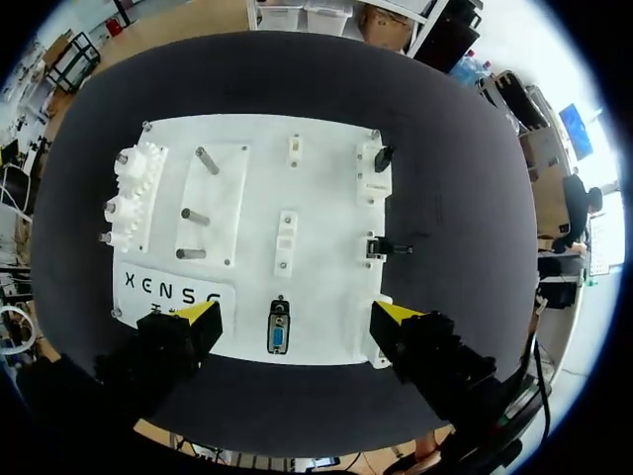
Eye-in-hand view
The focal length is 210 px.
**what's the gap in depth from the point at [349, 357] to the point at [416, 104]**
About 5.3 cm.

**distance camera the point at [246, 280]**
17.9 cm.

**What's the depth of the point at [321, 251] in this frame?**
18.9 cm.

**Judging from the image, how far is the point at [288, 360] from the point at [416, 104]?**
That's roughly 36.3 cm.

